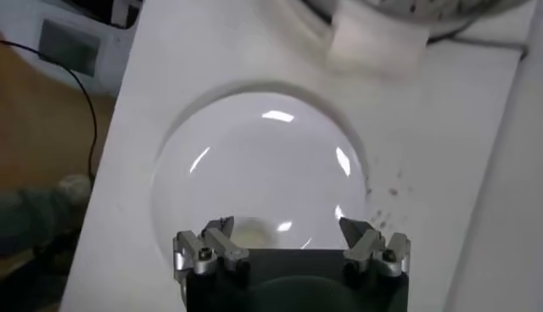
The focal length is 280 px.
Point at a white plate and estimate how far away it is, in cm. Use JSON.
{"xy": [259, 164], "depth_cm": 41.1}
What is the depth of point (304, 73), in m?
0.416
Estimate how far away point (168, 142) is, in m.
0.373
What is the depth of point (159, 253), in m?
0.389
